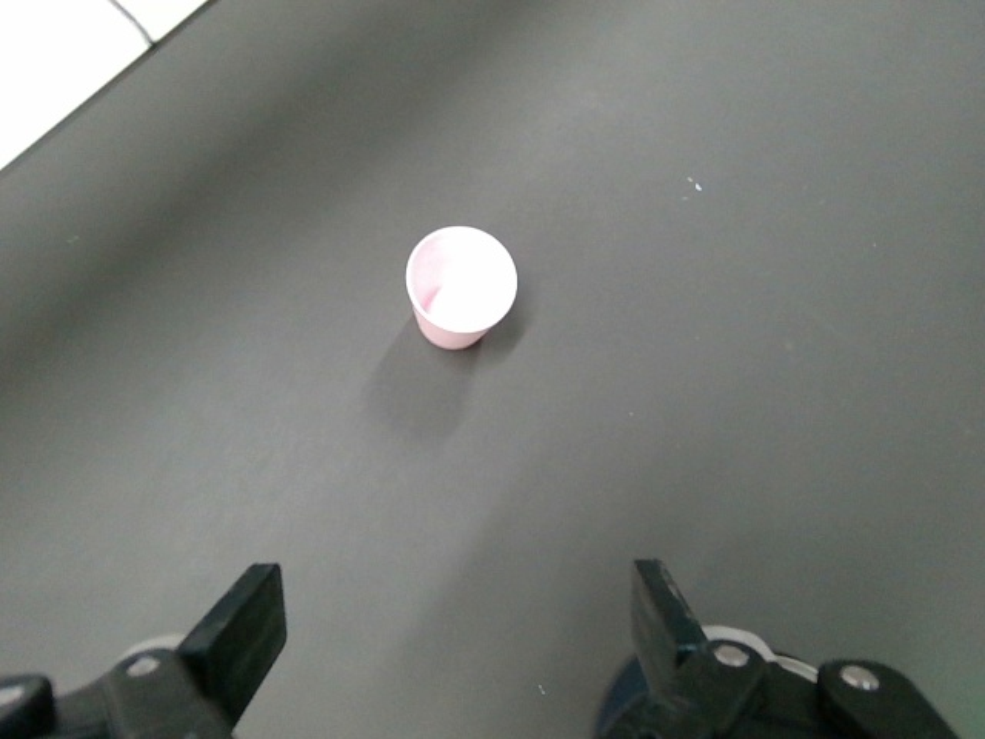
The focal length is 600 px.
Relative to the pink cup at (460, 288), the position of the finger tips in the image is lower.
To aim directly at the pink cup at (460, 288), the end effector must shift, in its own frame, up.
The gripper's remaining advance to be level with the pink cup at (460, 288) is 30 cm.
